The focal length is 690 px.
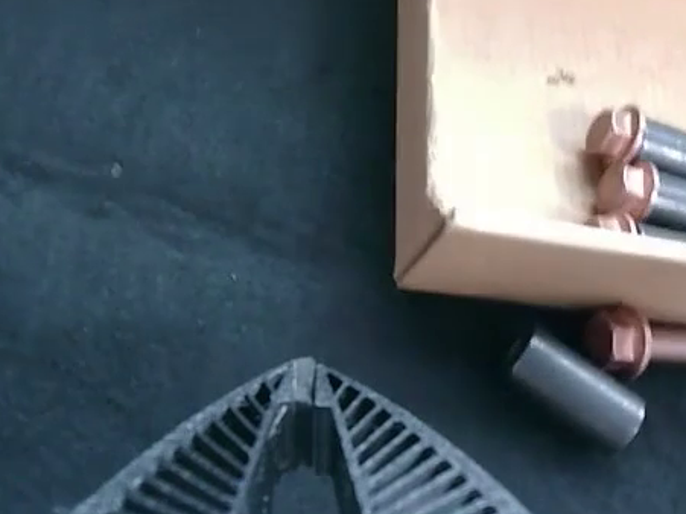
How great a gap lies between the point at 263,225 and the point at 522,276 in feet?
0.292

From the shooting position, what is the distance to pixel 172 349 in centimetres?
21.0

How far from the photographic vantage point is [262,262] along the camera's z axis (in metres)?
0.231

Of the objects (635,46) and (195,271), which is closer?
(195,271)

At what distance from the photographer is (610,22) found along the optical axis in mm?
339

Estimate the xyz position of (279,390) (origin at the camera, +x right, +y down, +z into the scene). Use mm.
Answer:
(-11, 24, 123)

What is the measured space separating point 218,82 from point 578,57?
6.77 inches

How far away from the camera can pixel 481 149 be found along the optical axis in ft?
0.932

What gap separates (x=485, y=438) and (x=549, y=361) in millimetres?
33

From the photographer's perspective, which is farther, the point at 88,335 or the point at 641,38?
the point at 641,38

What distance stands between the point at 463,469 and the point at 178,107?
19.4 cm

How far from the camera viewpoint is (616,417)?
21.6 centimetres

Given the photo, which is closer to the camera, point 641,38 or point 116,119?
point 116,119

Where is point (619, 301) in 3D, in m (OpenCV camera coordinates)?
(0.098, 0.016, 0.238)

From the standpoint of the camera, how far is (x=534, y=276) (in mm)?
223

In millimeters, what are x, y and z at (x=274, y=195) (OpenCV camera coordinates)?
(-24, -22, 244)

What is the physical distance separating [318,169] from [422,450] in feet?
0.534

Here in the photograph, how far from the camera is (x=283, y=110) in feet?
0.865

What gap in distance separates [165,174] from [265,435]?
0.148 metres

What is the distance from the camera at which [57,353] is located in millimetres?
203

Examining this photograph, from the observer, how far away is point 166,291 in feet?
0.720
